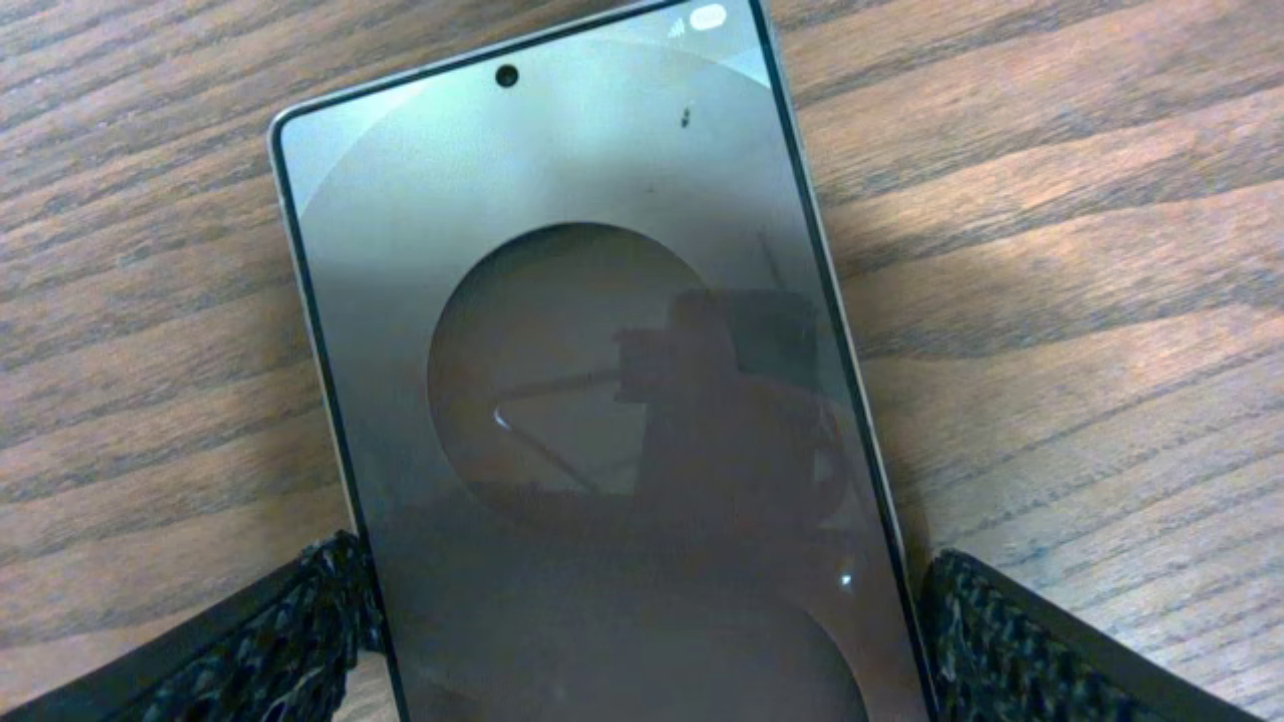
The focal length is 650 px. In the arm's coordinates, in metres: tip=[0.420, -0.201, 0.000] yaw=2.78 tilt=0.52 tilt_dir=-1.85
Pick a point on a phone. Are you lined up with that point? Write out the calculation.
Phone: pixel (616, 484)
Going straight down, the gripper lands at: (641, 587)
Offset right in the picture ≈ -0.004 m
Offset up in the picture ≈ 0.016 m
Picture right, in the arm's axes = (cos(yaw), sin(yaw)) = (cos(2.78), sin(2.78)) = (-0.935, 0.354)
Picture up, in the arm's axes = (-sin(yaw), cos(yaw)) = (-0.354, -0.935)
Move = offset right * picture right + offset up * picture up = -0.004 * (-0.935, 0.354) + 0.016 * (-0.354, -0.935) = (-0.002, -0.016) m
Goal = tip + move = (0.420, -0.201) + (-0.002, -0.016) = (0.418, -0.217) m
Distance to move = sqrt((-0.002)^2 + (-0.016)^2) = 0.016 m
Lined up (within 0.02 m)? 0.016 < 0.02, so yes
